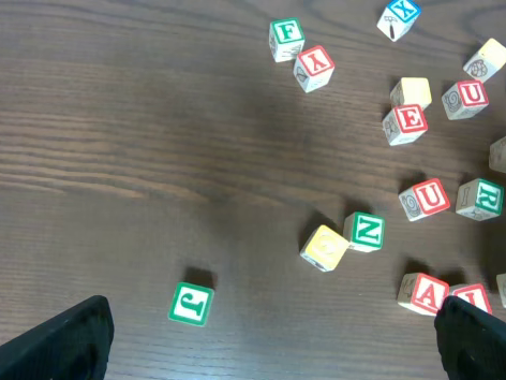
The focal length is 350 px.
Leave the leftmost of the two items and take the other. Which one gets taken, the cube at pixel (465, 98) or the yellow block at pixel (327, 246)? the cube
If a vertical line swept across the image from left to right, which would it hit last: the yellow block at pixel (327, 246) or the cube at pixel (465, 98)? the cube
If y counts upward from the bottom of the image, does max(y of the cube at pixel (465, 98), y of the yellow block at pixel (327, 246)) equal the y of the cube at pixel (465, 98)? yes
